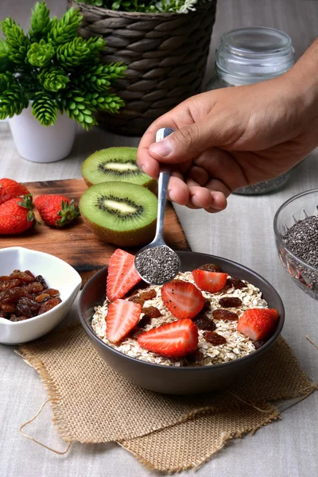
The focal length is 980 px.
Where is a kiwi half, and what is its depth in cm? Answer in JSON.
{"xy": [120, 212], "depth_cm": 84.8}
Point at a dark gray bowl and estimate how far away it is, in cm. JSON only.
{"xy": [179, 374], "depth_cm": 64.8}
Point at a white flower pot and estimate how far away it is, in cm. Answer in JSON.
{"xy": [42, 137], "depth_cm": 96.3}
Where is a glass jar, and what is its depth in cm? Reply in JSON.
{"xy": [252, 69], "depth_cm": 92.0}
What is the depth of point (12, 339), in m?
0.717
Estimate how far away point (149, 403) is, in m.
0.685
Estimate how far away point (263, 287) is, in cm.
73.0
